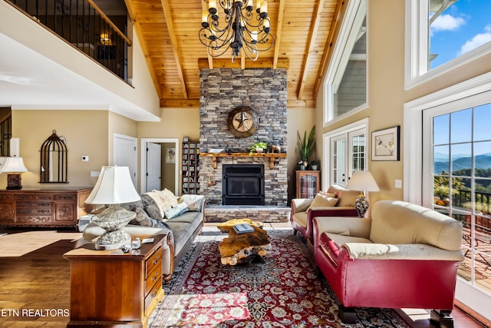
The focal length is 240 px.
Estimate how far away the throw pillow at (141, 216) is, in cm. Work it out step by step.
Endpoints: (131, 222), (152, 222)
Actual size ≈ 25.2 cm
Size in pixels = 152 − 131 = 21 px
Depth = focal length × actual size ÷ size in pixels = 240 × 25.2 ÷ 21 = 288.0 cm
